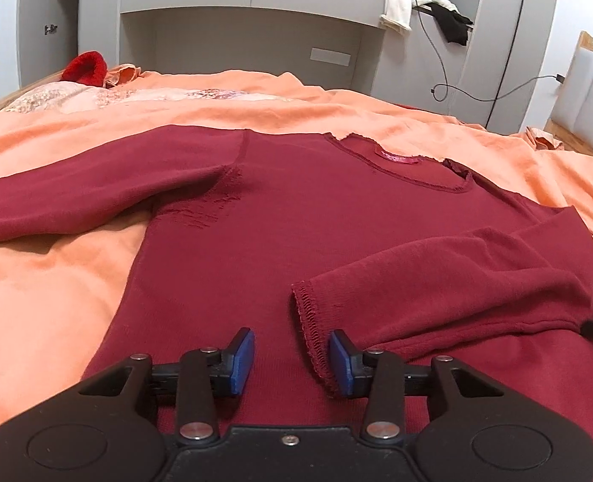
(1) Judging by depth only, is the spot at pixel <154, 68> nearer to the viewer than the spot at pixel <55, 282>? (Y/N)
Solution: N
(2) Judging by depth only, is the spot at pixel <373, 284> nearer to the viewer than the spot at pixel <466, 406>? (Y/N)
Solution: N
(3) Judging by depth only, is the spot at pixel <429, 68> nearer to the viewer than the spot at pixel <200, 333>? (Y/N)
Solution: N
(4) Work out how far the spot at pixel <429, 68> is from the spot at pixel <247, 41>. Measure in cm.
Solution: Around 106.9 centimetres
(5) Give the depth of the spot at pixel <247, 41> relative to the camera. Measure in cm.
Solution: Around 166.6 centimetres
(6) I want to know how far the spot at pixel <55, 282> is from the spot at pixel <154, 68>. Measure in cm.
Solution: Around 205.6 centimetres
